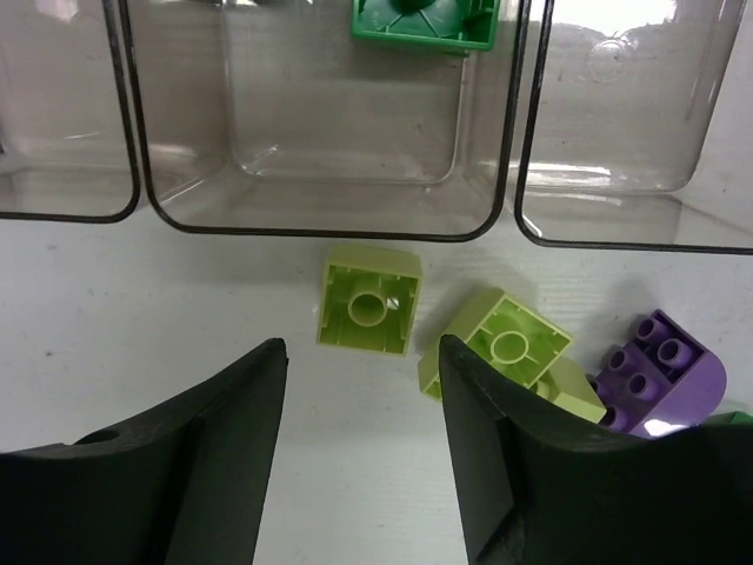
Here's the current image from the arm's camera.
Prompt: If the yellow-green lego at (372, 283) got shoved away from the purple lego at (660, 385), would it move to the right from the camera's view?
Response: no

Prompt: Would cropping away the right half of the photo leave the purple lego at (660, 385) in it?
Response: no

